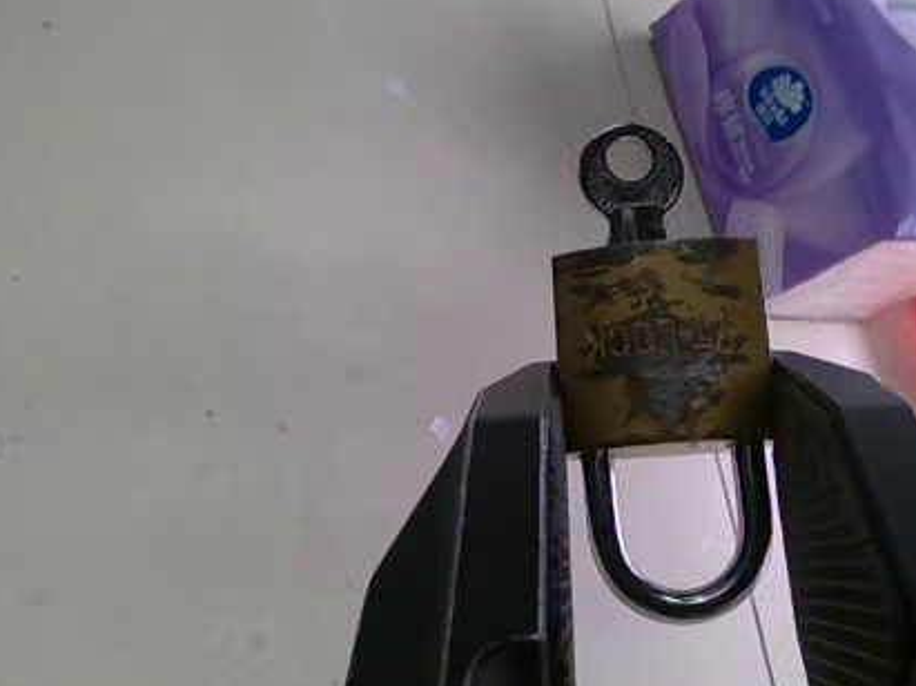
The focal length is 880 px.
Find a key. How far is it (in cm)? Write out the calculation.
Pixel: (627, 181)
Opposite edges: (584, 196), (684, 171)
Size in pixels = sqrt((684 - 584)^2 + (196 - 171)^2) = 103 px
Actual size: about 1.4 cm
Depth = focal length * actual size / size in pixels = 880 * 1.4 / 103 = 12.0 cm
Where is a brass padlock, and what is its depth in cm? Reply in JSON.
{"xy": [660, 346], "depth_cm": 9.7}
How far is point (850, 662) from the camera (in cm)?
7.0
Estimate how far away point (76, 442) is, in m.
0.16
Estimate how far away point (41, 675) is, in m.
0.14
